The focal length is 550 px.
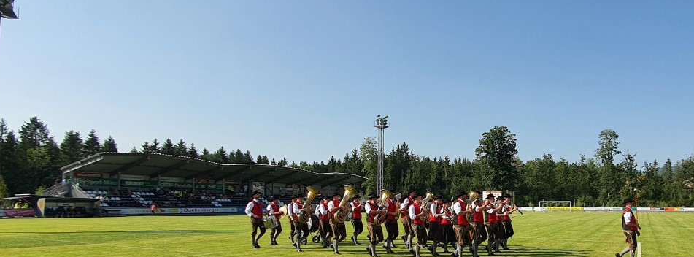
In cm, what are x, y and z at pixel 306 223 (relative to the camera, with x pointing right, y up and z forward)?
(-127, -303, 1744)

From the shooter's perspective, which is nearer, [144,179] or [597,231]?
[597,231]

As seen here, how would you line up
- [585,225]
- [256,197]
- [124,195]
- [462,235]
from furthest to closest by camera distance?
[124,195] → [585,225] → [256,197] → [462,235]

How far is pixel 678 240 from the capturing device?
20910 millimetres

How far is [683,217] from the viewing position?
159ft

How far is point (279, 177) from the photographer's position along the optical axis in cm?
7390

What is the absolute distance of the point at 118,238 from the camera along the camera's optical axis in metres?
21.1

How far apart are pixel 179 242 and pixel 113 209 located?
3550cm

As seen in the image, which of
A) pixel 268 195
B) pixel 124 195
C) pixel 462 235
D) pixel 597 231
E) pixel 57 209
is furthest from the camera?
pixel 268 195

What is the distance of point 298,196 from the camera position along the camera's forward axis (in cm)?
1931

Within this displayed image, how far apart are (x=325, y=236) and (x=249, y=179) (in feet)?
184

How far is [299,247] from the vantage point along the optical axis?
1658cm

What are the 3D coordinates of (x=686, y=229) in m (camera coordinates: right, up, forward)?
(17.64, -5.26, 28.25)

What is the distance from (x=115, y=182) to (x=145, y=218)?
17.8 meters

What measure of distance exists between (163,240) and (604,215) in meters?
47.7

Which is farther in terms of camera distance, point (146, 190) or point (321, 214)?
point (146, 190)

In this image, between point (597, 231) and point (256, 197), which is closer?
point (256, 197)

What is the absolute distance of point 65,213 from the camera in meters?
46.7

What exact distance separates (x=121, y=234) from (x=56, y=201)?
27296mm

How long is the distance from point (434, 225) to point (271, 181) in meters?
62.0

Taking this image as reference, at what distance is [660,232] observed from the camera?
1015 inches

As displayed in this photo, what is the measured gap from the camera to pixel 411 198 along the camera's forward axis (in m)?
15.9

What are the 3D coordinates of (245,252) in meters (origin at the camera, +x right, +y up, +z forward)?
(-2.87, -3.52, 15.58)
